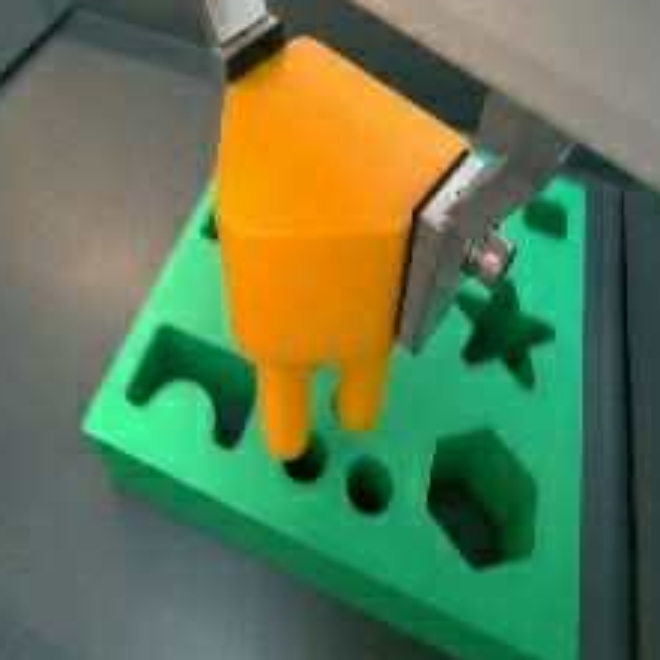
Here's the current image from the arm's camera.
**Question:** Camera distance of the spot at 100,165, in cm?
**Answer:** Approximately 36.7 centimetres.

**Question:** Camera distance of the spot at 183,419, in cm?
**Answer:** Approximately 22.1 centimetres.

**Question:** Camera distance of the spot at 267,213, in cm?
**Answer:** Approximately 10.7 centimetres.

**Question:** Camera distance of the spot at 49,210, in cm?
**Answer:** Approximately 34.2 centimetres.

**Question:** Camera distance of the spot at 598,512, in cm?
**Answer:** Approximately 26.9 centimetres.

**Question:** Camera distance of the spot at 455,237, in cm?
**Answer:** Approximately 10.5 centimetres.

